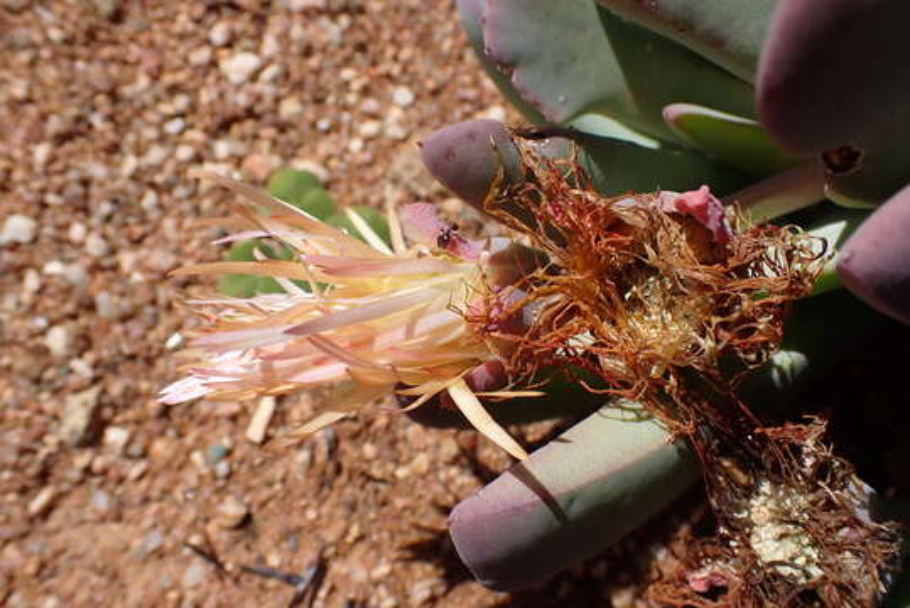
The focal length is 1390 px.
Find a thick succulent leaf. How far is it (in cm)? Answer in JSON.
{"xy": [630, 463], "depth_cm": 13.6}
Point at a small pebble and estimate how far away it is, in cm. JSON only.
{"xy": [78, 416], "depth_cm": 19.9}
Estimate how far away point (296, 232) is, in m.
0.14
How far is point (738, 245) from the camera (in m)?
0.13
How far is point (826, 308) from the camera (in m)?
0.15
